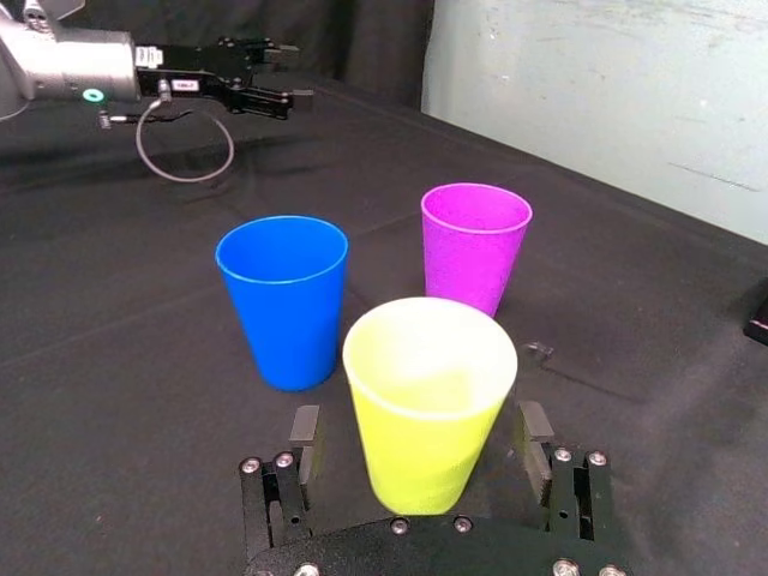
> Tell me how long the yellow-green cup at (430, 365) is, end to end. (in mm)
about 86 mm
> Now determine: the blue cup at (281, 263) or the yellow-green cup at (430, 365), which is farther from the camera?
the blue cup
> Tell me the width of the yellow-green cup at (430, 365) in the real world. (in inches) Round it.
about 2 in
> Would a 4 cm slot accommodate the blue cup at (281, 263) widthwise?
no
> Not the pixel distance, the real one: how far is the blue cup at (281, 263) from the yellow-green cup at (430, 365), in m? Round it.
about 0.11 m
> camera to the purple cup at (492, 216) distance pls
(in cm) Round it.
about 30 cm
